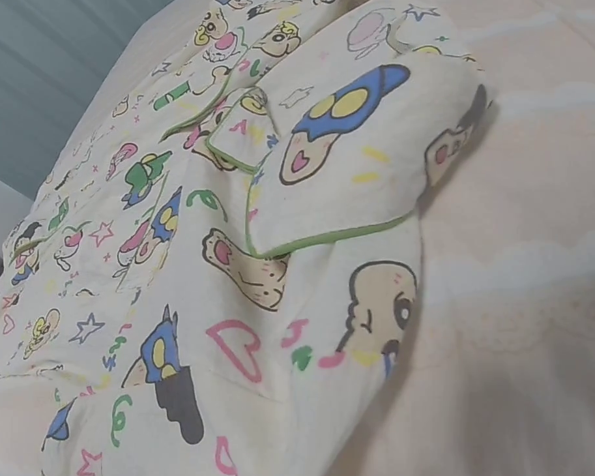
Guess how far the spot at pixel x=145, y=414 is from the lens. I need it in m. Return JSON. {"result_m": 0.105}
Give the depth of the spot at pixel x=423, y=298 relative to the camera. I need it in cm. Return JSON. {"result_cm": 10.6}
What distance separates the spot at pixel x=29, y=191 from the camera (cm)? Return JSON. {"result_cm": 184.2}
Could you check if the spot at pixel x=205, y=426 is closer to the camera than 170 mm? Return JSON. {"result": true}
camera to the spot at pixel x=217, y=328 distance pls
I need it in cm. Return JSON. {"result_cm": 10.4}
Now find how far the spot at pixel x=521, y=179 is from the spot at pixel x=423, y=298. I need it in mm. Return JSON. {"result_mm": 60}
